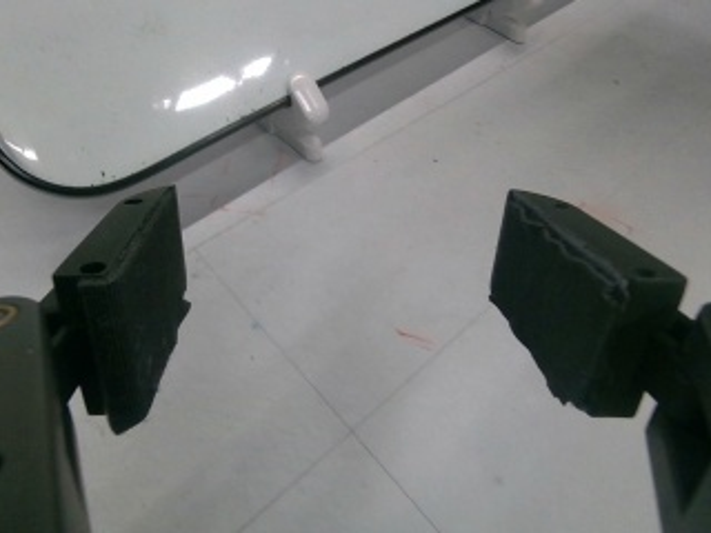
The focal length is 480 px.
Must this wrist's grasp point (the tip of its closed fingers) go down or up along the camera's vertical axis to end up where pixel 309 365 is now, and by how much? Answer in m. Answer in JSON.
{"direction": "down", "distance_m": 0.039}

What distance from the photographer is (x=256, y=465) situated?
14.5 cm

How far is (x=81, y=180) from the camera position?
6.14 inches

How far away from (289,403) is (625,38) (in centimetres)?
32.1

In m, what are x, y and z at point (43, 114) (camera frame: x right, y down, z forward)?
(-0.103, -0.050, 0.150)

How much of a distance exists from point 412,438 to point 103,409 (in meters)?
0.104

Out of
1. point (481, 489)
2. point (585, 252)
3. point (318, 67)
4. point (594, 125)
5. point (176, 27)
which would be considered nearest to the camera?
point (585, 252)

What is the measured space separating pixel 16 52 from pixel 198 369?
120mm

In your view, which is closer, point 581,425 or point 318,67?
point 581,425

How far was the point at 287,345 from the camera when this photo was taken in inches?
6.68

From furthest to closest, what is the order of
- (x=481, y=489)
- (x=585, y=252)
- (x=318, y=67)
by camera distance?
1. (x=318, y=67)
2. (x=481, y=489)
3. (x=585, y=252)

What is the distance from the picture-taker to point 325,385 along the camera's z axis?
0.537 ft

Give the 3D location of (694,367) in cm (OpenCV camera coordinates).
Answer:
(4.9, 1.5, 7.4)

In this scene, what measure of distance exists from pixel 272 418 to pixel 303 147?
123 mm

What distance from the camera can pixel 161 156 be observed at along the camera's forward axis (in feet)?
0.561

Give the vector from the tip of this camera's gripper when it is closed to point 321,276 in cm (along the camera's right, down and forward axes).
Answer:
(-0.8, 0.8, 8.1)

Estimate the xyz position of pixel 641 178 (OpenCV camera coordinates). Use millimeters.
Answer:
(138, -43, 248)

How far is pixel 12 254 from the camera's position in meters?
0.174

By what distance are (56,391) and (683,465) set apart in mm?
87

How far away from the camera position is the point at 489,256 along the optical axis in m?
0.206

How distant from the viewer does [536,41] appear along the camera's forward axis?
0.311 meters

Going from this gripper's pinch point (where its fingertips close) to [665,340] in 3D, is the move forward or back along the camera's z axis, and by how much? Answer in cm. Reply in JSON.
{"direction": "back", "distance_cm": 2.7}

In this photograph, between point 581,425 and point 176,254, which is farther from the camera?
point 581,425

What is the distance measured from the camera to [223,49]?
185 mm

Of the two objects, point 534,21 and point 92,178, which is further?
point 534,21

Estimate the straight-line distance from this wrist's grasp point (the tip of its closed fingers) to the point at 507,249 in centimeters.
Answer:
3.9

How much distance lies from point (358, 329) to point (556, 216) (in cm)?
9.3
